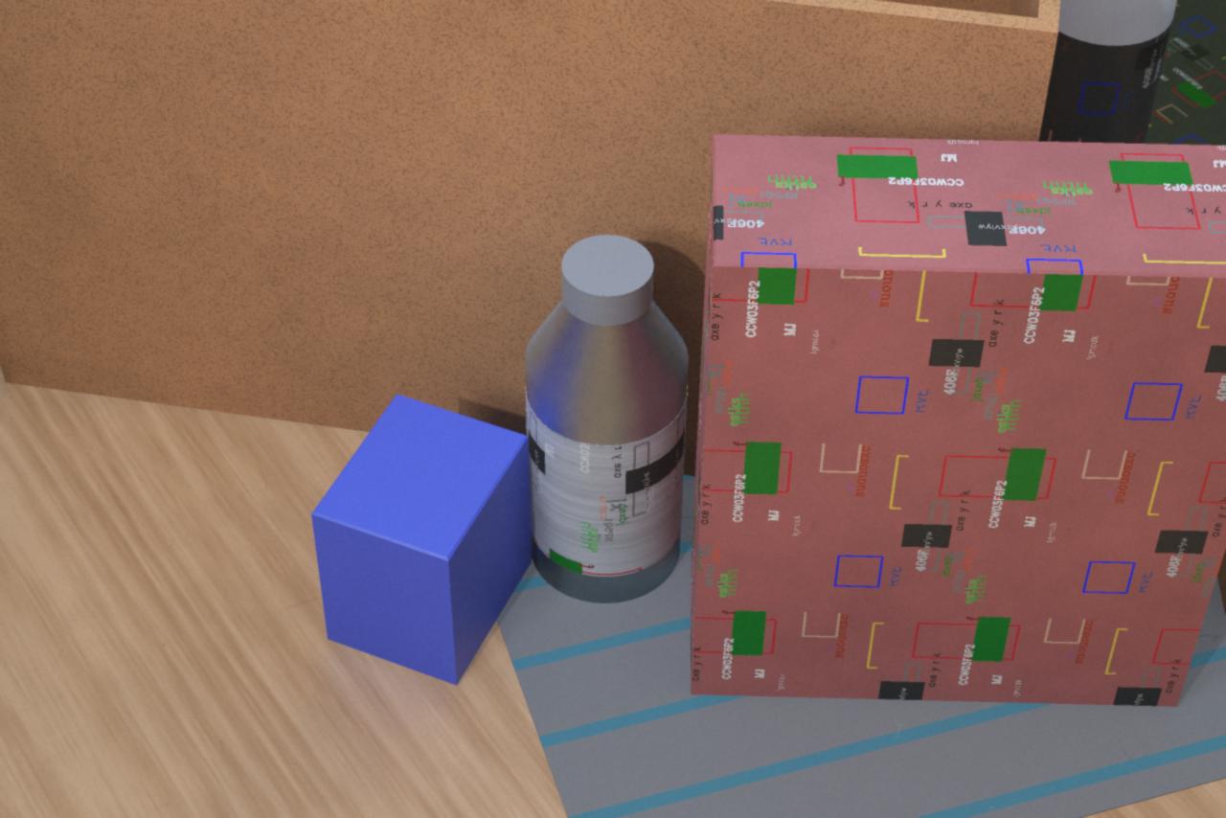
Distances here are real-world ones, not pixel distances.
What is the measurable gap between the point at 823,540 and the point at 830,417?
0.06 metres

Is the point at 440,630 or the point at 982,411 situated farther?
the point at 440,630

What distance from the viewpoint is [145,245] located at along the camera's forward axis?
2.699 feet

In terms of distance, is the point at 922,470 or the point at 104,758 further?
the point at 104,758

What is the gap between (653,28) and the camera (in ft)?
2.34

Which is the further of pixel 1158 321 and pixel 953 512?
pixel 953 512

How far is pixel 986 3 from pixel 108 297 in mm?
402

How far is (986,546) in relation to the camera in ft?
2.38

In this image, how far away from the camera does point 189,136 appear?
78.1cm

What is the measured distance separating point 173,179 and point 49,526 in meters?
0.14

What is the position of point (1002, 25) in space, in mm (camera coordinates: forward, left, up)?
(691, -119, 118)

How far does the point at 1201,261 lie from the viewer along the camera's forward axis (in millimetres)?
644

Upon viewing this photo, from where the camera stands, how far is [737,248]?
0.65 metres

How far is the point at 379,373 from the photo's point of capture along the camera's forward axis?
33.39 inches

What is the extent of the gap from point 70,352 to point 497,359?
6.75 inches

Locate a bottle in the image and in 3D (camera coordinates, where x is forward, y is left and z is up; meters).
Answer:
(606, 428), at (0.749, 0.002, -0.007)

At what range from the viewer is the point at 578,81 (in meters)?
0.73

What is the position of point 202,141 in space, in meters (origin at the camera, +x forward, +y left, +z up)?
(0.782, 0.142, 0.093)
